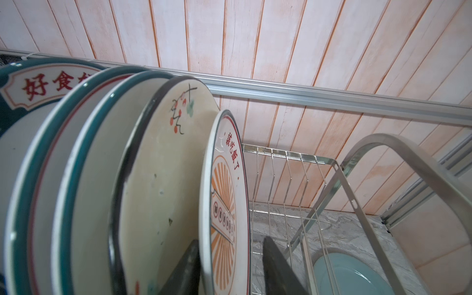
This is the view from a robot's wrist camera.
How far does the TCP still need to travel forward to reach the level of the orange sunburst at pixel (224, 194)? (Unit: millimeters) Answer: Still 61 millimeters.
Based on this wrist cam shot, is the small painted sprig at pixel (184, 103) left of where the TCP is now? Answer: Yes.
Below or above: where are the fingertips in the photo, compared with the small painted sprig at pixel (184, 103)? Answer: The fingertips appear below the small painted sprig at pixel (184, 103) in the photo.
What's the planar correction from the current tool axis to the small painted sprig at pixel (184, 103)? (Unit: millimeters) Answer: It's 32 millimeters left and 64 millimeters up.
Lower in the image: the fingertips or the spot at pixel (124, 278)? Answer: In the image, the spot at pixel (124, 278) appears lower than the fingertips.
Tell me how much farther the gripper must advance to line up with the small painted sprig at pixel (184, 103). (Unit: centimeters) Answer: 5.9 centimeters forward.
